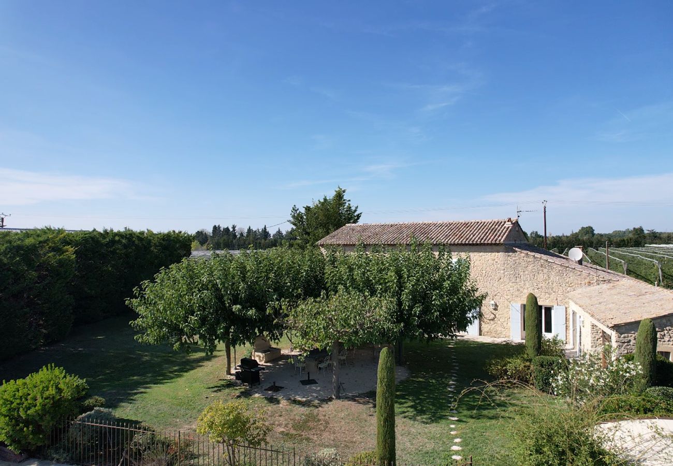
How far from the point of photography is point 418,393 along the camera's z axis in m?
14.1

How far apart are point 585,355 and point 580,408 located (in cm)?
585

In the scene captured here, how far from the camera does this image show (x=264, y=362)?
18.6 metres

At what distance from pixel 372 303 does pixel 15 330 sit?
16.2 metres

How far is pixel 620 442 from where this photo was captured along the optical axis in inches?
332

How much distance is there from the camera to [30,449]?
10117mm

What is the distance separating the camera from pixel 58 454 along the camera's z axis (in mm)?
9883

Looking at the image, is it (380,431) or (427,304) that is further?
(427,304)

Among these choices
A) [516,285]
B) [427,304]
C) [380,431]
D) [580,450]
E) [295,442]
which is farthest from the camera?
[516,285]

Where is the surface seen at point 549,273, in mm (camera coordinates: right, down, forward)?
(10787, 2032, 20578)

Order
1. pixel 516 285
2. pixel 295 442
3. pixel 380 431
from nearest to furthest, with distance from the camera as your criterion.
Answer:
pixel 380 431 → pixel 295 442 → pixel 516 285

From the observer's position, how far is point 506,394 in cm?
1341

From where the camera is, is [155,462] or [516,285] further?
[516,285]

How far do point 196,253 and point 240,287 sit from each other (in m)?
32.9

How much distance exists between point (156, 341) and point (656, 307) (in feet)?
55.8

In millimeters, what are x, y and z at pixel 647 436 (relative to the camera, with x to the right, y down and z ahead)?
(7040, 4594, 9188)

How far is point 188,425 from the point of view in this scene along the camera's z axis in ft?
38.5

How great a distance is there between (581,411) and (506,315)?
16.1 metres

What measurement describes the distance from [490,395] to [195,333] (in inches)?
397

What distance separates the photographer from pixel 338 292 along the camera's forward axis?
45.6 ft

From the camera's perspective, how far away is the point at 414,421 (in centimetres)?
1173

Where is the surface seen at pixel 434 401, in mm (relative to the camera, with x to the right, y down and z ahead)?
(3198, 5477, 13250)

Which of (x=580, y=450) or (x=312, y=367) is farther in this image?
(x=312, y=367)
